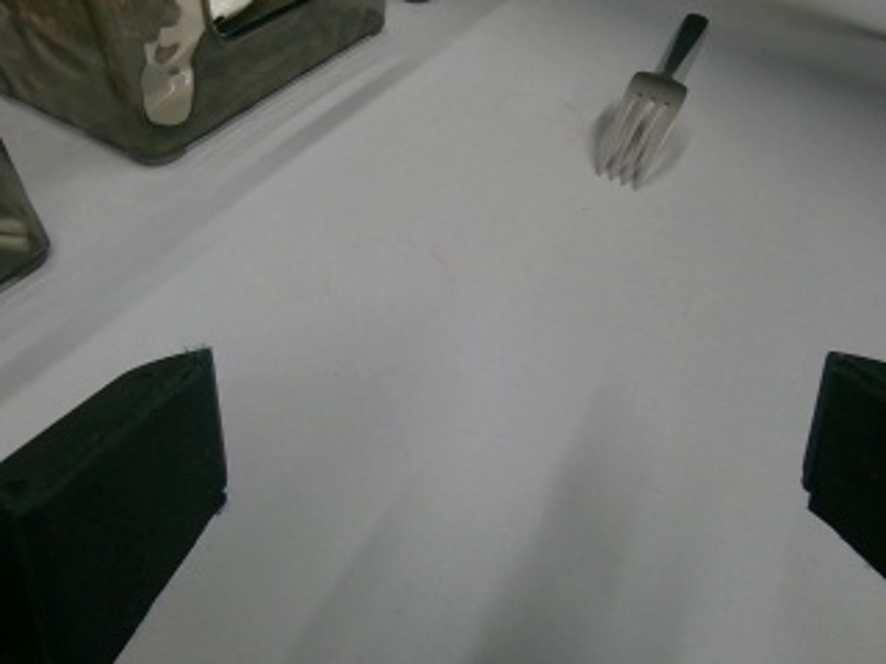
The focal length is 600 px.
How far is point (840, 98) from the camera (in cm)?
31.6
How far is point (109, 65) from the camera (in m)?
0.180
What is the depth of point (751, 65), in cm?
32.7
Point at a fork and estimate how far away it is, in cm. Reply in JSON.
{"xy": [652, 100], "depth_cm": 24.4}
